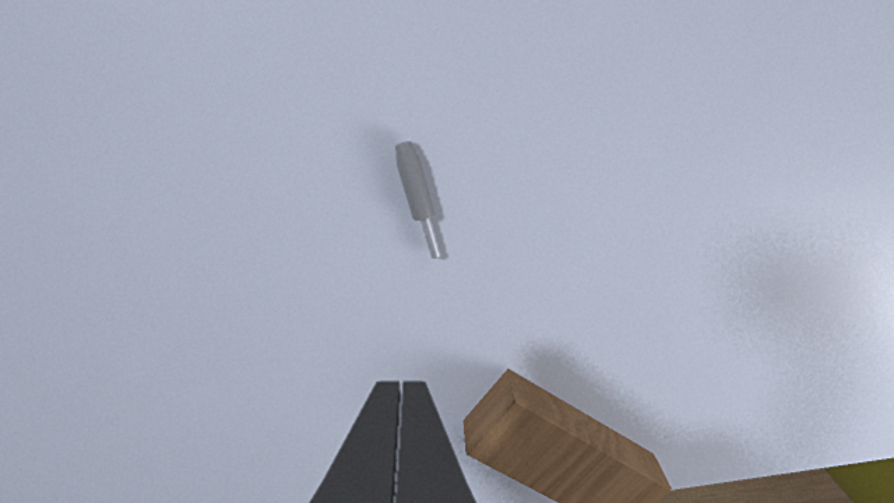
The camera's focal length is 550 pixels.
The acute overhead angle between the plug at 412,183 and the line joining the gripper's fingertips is 75°.
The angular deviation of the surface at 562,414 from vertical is 0°.
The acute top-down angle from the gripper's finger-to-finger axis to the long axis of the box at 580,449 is 34°.
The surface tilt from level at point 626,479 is 0°.
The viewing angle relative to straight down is 23°.
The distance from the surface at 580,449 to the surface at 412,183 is 0.132 m.
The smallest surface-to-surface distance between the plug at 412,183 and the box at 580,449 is 0.063 m.
